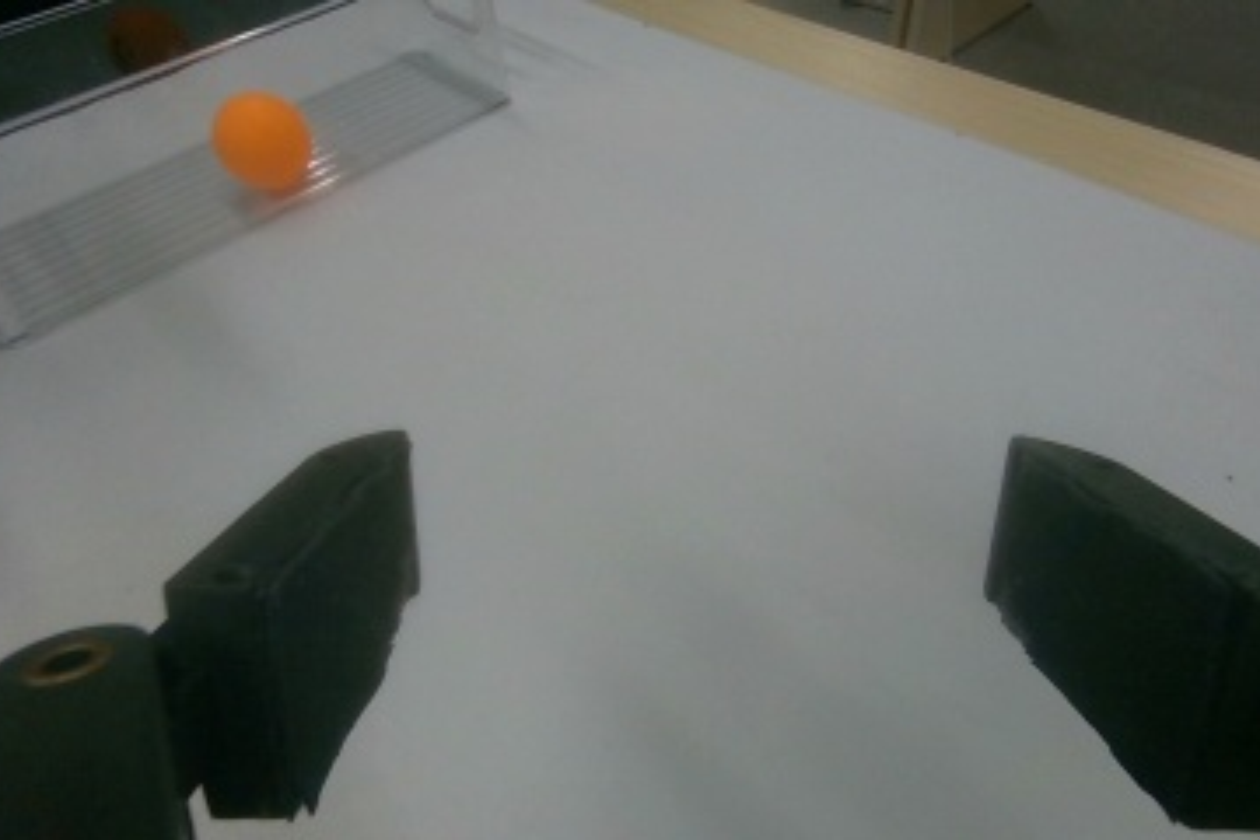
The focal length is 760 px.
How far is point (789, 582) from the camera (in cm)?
20.7
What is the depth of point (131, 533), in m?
0.234
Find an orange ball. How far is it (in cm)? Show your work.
Position in the image: (260, 131)
Endpoints: (251, 182), (272, 97)
Apparent size = sqrt((272 - 251)^2 + (182 - 97)^2) = 88 px
True size ≈ 3.7 cm
Depth = focal length * true size / apparent size = 760 * 3.7 / 88 = 32.0 cm
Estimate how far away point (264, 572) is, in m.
0.063
